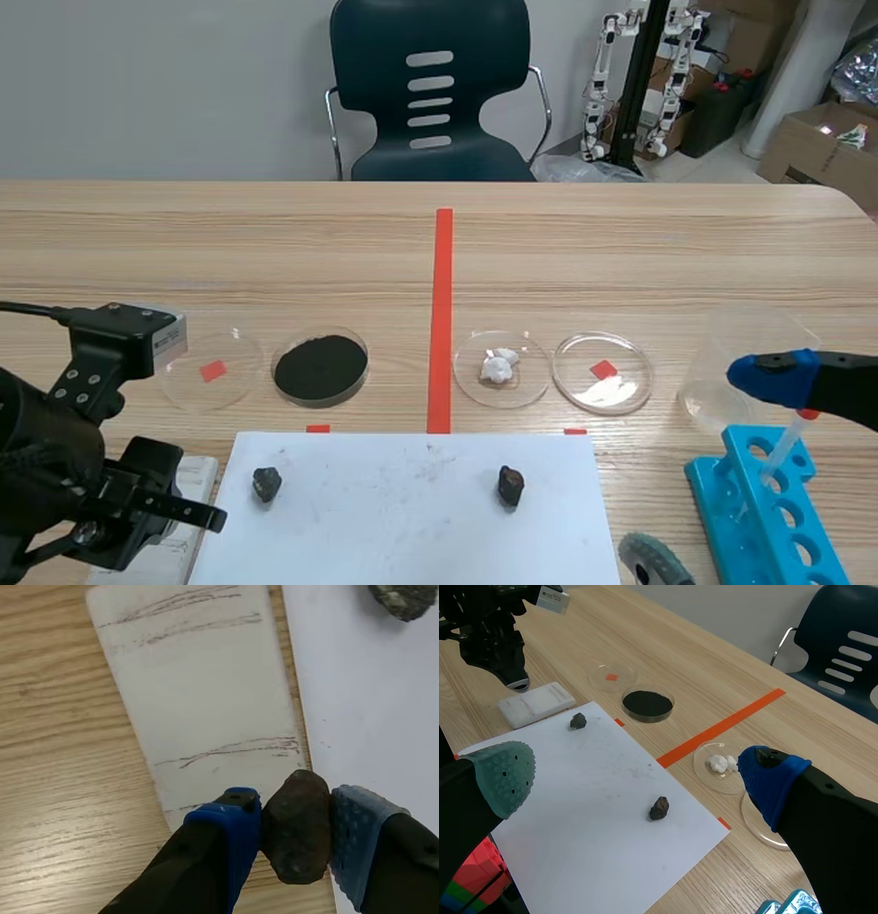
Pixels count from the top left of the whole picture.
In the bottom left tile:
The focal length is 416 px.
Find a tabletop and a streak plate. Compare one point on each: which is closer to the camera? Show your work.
Tabletop: at (14, 759), depth ≈ 18.2 cm
Streak plate: at (203, 686), depth ≈ 15.4 cm
Depths: 15.4 < 18.2
Answer: streak plate
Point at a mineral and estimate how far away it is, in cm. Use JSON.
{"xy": [297, 830], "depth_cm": 12.8}
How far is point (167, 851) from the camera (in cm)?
10.1
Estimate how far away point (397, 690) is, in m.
0.165
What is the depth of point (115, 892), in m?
0.213
